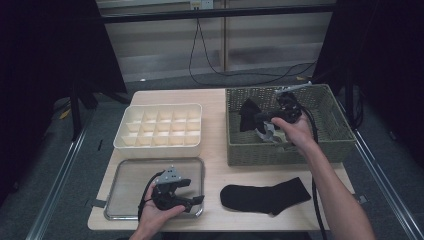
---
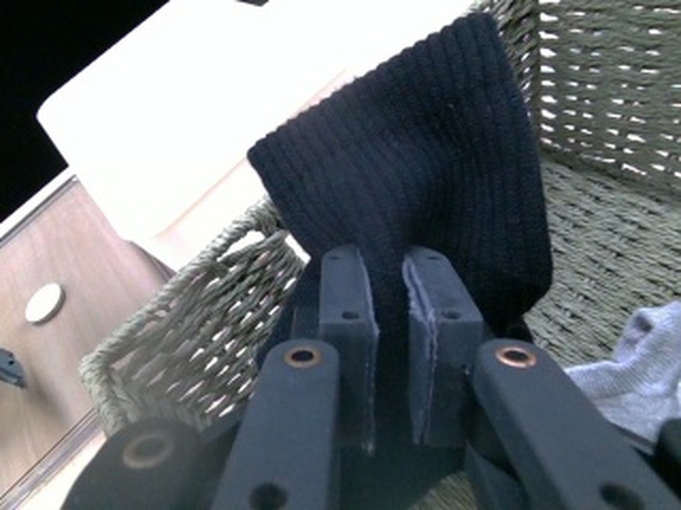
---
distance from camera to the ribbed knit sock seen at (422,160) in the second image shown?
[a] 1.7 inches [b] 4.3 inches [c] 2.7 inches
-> [b] 4.3 inches
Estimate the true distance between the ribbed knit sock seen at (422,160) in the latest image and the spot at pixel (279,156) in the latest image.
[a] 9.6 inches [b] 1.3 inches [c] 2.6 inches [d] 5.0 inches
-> [b] 1.3 inches
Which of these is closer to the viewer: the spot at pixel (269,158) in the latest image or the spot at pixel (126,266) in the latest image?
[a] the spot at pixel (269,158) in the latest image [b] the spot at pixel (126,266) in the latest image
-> [a] the spot at pixel (269,158) in the latest image
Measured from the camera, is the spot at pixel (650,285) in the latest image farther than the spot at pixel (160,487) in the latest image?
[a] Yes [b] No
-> [a] Yes
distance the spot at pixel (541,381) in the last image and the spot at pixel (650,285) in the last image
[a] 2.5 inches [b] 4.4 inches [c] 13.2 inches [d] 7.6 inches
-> [d] 7.6 inches
